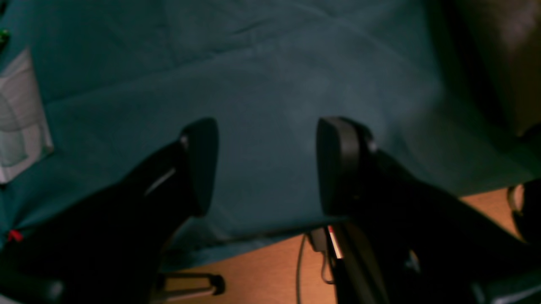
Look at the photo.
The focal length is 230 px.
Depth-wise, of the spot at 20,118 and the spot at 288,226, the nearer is the spot at 288,226.
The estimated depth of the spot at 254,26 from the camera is 19.5 centimeters.
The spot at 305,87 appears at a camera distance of 19.3 centimeters.
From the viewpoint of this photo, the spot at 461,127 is 17.6 centimeters away.
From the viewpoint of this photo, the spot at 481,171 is 17.5 centimeters away.
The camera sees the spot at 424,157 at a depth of 18.1 centimeters.
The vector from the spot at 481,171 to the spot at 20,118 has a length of 43.9 centimeters.
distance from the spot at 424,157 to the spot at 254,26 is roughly 17.6 centimeters
